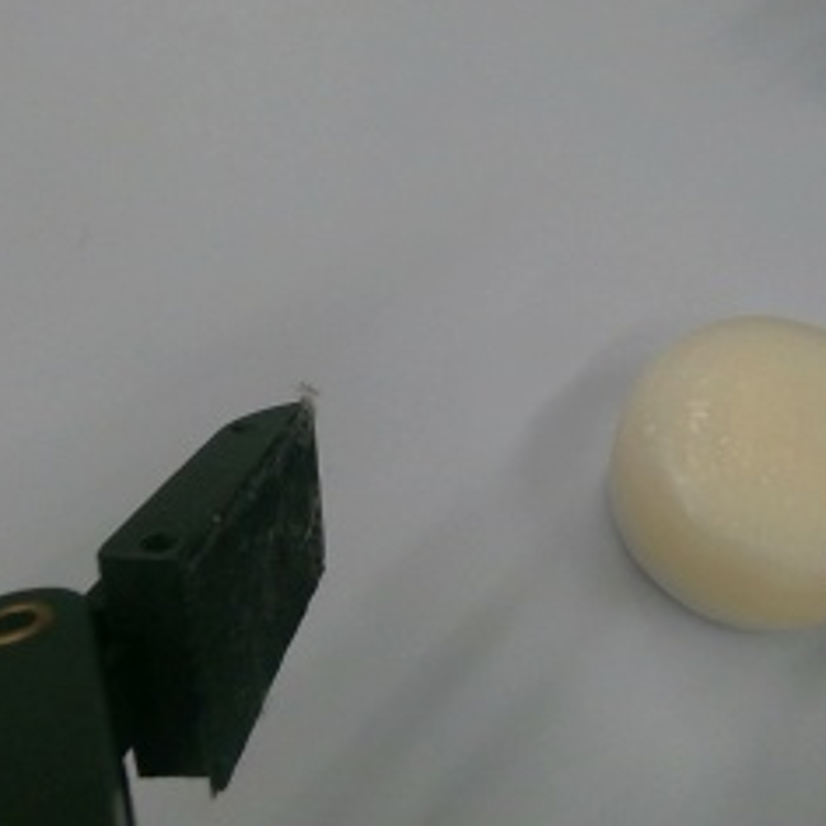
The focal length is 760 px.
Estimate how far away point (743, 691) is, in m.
0.158
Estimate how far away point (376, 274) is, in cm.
21.8
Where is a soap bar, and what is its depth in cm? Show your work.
Location: (729, 439)
Edge pixels: (707, 614), (794, 323)
Apparent size = √((794 − 707)² + (614 − 323)²) = 304 px
Actual size ≈ 6.6 cm
Depth = focal length × actual size / apparent size = 760 × 6.6 / 304 = 16.5 cm
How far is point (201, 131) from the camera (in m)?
0.250
